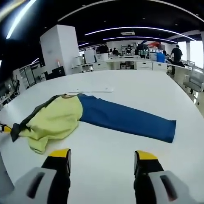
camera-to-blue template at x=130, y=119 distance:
10.4 inches
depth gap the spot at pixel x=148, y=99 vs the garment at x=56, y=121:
1.9 inches
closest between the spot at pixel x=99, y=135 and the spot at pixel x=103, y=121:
the spot at pixel x=99, y=135
